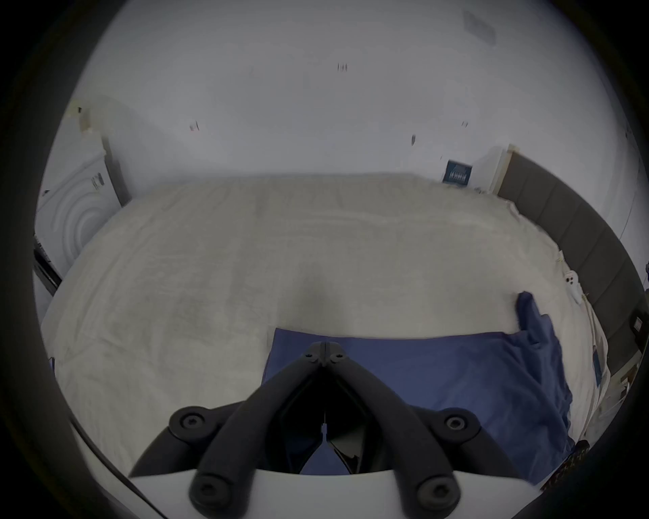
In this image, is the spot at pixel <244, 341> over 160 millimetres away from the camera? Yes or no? yes
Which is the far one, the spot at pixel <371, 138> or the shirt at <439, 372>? spot at pixel <371, 138>
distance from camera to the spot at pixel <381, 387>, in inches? 2.5
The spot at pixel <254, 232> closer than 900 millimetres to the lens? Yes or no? yes
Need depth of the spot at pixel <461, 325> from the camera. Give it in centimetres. 25.4
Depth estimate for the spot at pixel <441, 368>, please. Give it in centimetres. 20.8
